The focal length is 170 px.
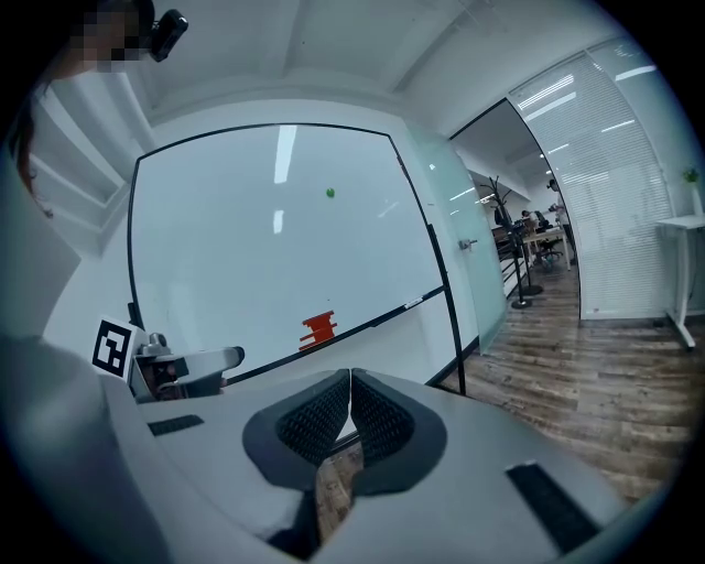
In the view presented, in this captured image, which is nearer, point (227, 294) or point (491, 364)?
point (227, 294)

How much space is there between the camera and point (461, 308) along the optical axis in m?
1.288

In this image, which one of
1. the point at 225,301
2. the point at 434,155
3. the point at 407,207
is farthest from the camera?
the point at 434,155

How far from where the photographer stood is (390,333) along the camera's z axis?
985mm

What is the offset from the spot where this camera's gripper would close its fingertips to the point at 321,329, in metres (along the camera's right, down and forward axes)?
(-0.093, 0.086, 0.413)

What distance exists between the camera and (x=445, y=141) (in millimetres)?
1451

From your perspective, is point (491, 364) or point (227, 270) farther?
point (491, 364)

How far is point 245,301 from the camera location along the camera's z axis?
437mm

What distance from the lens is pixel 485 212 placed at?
1.537 m

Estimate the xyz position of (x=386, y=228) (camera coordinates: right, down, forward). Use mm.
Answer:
(139, -239, 658)

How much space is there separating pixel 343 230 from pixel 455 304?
1.174m

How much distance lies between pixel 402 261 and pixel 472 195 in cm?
161.5

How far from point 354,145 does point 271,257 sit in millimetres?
638

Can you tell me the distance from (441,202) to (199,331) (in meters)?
1.776

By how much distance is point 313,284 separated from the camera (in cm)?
52.3

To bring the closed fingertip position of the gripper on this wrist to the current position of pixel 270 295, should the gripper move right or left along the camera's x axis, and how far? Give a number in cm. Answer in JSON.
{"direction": "left", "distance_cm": 23.8}

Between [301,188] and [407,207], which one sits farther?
[407,207]

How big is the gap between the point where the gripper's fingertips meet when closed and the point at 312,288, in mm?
434

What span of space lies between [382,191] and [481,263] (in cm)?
131.3

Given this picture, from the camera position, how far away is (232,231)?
43.2 cm

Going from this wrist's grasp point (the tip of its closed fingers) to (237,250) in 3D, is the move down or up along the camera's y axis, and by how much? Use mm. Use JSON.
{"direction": "up", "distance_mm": 161}

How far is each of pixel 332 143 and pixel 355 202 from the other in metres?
0.309

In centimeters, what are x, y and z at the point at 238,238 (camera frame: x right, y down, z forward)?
(-34.6, -14.6, 43.9)

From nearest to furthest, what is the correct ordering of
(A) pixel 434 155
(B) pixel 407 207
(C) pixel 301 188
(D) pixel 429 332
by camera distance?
1. (C) pixel 301 188
2. (B) pixel 407 207
3. (D) pixel 429 332
4. (A) pixel 434 155

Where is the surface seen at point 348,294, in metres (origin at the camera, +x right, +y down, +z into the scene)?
(-0.013, 0.028, 0.568)

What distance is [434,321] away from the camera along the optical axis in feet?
3.775

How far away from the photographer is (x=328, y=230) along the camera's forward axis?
1.829 feet
